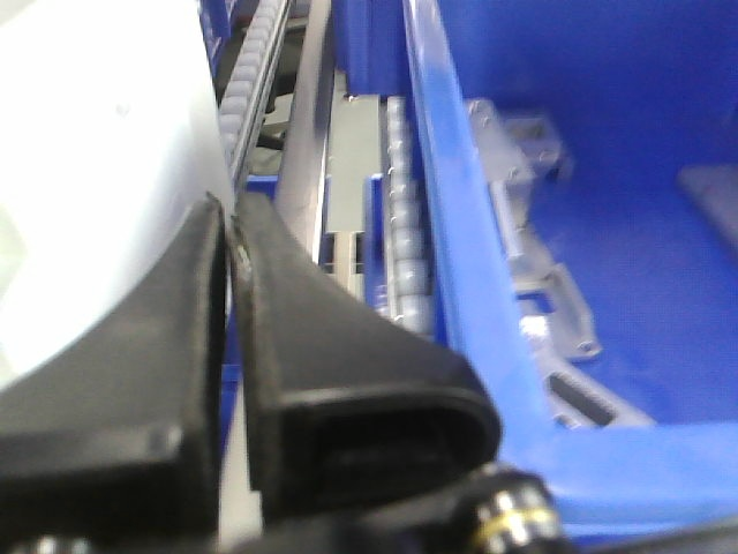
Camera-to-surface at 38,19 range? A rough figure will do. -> 7 inches.
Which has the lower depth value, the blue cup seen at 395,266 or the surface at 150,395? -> Not in this picture.
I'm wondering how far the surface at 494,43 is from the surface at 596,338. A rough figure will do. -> 10 inches.
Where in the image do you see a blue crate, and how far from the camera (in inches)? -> 600,174, 18 inches
